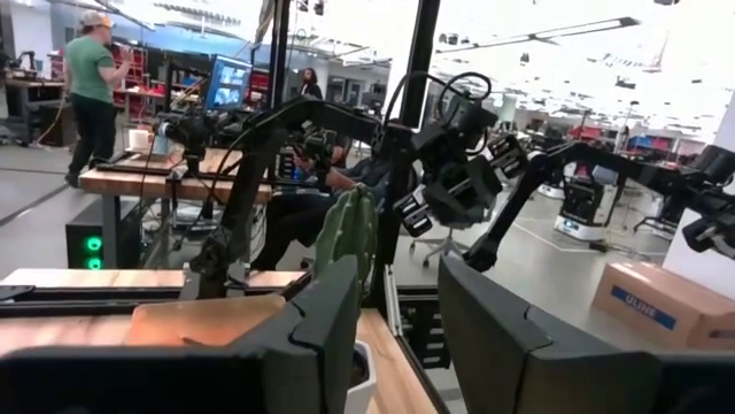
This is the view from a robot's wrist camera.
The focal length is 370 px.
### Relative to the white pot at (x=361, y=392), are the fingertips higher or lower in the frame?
higher

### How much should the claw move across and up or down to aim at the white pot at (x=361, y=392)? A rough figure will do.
left: 2 centimeters; down: 29 centimeters

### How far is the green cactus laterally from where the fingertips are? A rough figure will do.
left: 3 centimeters

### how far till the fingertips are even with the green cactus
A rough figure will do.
27 centimeters

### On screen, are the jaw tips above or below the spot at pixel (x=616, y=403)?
above

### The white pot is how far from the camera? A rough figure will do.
43 centimeters

